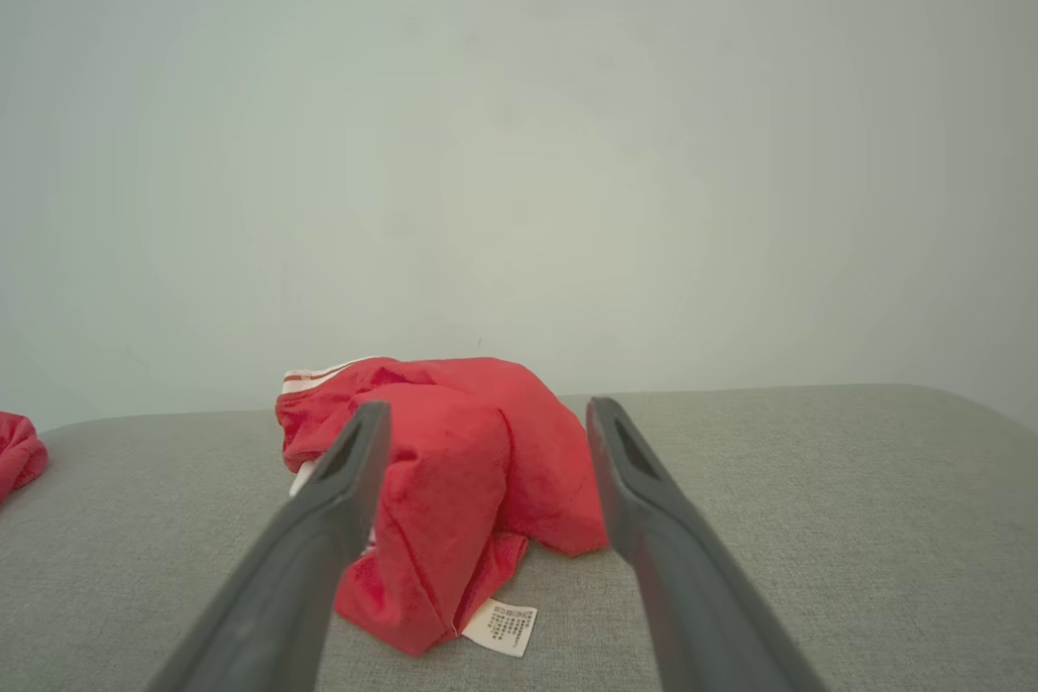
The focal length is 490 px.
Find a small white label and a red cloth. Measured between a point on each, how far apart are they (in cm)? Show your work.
Small white label: pixel (498, 628), depth ≈ 23.7 cm
Red cloth: pixel (489, 477), depth ≈ 22.8 cm
Difference in the image plane ≈ 7.6 cm
Depth difference = 23.7 - 22.8 = 0.9 cm
Straight-line distance = sqrt(difference in the image plane^2 + depth difference^2) = sqrt(7.6^2 + 0.9^2) = 7.7 cm
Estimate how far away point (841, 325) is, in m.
0.612
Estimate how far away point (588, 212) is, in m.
0.607
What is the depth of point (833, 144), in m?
0.542
